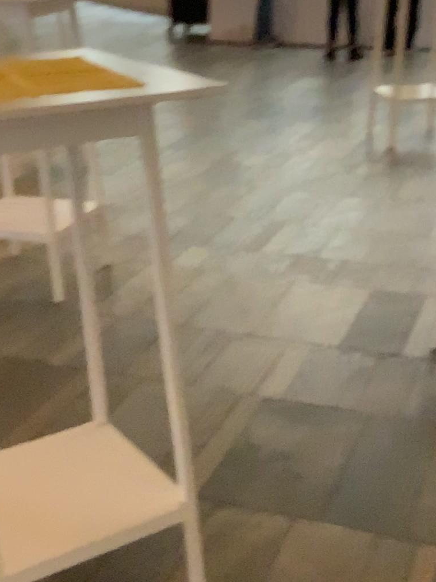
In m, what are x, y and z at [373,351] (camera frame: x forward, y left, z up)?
(3.36, -0.56, -0.22)

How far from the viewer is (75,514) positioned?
6.53 feet

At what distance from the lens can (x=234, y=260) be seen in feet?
14.0

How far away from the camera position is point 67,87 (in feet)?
5.54

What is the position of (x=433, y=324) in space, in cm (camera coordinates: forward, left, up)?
(355, -83, -13)

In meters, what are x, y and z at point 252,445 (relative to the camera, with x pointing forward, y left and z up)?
(2.78, -0.10, -0.47)

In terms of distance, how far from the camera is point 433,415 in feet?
9.56

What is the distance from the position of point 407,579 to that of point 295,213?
2916 mm

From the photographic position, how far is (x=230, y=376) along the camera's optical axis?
3212mm

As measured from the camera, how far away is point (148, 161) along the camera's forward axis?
5.65 feet

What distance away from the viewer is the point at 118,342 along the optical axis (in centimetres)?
328

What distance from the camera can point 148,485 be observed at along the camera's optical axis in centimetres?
210

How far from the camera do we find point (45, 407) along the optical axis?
295cm
